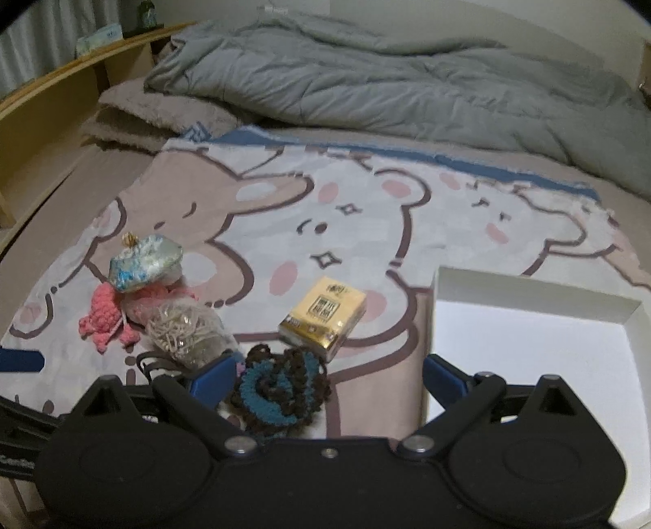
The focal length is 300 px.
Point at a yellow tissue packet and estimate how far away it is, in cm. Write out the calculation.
Pixel: (324, 315)
Edge pixels: (301, 300), (349, 333)
Span in the image = sqrt((349 - 301)^2 + (333 - 300)^2) = 58 px
Physical span: about 5.5 cm
Depth = focal length * physical span / span in the image = 300 * 5.5 / 58 = 28.4 cm
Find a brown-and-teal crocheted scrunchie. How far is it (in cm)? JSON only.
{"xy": [281, 391], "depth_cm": 20.7}
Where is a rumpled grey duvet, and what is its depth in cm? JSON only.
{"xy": [387, 81], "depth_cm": 61.2}
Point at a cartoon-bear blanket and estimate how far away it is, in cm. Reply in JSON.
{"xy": [346, 228], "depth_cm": 38.7}
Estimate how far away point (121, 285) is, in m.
0.247
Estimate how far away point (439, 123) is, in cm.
59.4
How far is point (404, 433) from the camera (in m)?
0.223
